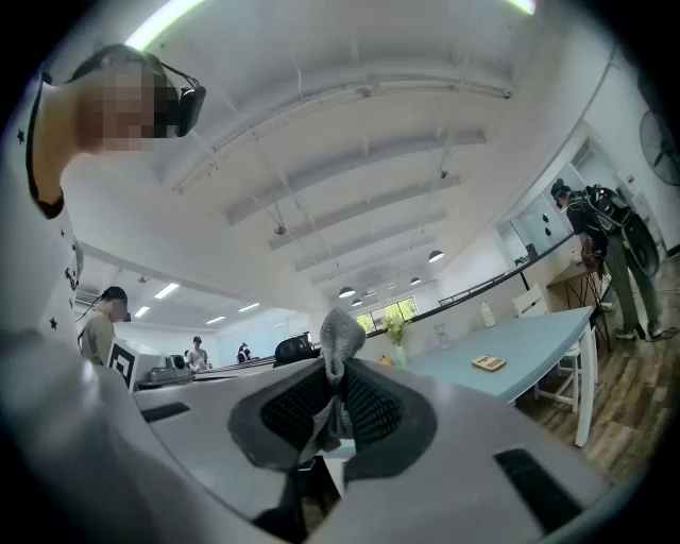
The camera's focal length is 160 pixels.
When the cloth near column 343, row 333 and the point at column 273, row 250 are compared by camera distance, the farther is the point at column 273, row 250.
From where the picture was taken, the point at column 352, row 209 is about 12.4 ft away.
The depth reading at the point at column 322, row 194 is 10.1 ft.
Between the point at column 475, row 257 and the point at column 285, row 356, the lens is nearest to the point at column 285, row 356.
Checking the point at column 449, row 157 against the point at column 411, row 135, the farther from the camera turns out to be the point at column 449, row 157.
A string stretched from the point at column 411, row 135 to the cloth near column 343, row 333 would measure 11.6 ft.
